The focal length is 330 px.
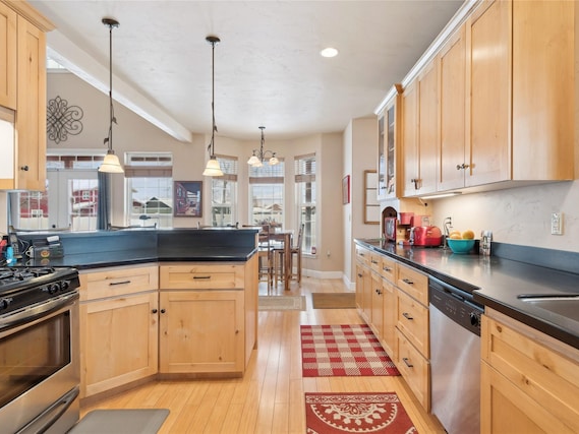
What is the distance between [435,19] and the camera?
8.40 ft

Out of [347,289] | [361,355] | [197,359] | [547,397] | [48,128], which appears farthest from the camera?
[48,128]

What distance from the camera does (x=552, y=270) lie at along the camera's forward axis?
5.50ft

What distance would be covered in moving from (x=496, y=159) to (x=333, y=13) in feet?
5.45

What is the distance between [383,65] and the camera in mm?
3410

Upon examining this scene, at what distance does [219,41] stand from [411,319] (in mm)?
2752

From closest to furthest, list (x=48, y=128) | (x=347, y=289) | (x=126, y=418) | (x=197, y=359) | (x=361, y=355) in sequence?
1. (x=126, y=418)
2. (x=197, y=359)
3. (x=361, y=355)
4. (x=347, y=289)
5. (x=48, y=128)

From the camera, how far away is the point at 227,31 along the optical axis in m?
2.81

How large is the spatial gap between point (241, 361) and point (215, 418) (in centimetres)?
45

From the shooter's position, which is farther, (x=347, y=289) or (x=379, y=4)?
(x=347, y=289)

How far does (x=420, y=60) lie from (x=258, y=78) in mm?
1829

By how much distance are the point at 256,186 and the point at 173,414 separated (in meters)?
5.41

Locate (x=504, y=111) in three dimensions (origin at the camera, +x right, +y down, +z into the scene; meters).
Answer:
(1.12, -0.55, 1.70)

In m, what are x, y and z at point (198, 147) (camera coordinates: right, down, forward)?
(-1.75, -1.34, 6.49)

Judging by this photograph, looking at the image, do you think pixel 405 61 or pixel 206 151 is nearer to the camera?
pixel 405 61

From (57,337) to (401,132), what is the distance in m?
3.14

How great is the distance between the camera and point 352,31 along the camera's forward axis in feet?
9.09

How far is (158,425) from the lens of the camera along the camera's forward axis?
6.36 ft

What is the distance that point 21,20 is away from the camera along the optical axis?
206cm

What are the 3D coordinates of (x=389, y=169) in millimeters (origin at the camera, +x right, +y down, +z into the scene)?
(1100, -526, 3627)

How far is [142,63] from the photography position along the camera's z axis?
11.4ft

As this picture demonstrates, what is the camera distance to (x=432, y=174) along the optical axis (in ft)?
8.44
